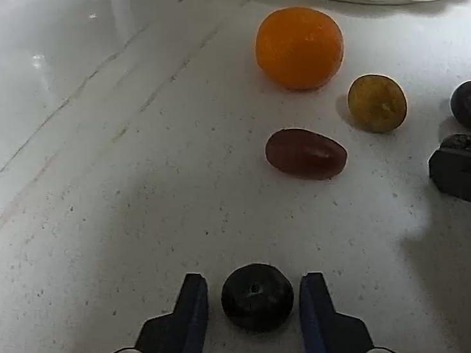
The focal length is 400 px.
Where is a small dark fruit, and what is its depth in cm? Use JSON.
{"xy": [258, 298], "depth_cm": 11.7}
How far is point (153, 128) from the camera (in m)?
0.183
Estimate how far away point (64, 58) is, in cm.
22.9
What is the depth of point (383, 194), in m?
0.156
